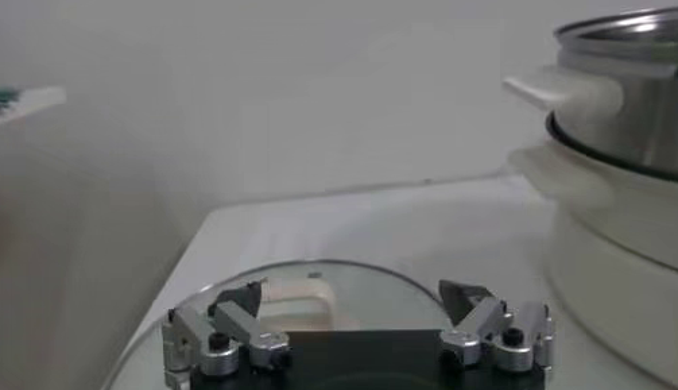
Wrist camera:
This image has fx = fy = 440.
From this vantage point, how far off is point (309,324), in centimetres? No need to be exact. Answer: 32 cm.
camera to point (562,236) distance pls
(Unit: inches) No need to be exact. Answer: 14 in.
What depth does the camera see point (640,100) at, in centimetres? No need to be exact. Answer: 25 cm.
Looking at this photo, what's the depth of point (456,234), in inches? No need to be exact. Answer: 20 in.
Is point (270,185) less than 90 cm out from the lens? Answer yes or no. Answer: Yes.
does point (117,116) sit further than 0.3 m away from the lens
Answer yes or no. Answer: Yes.
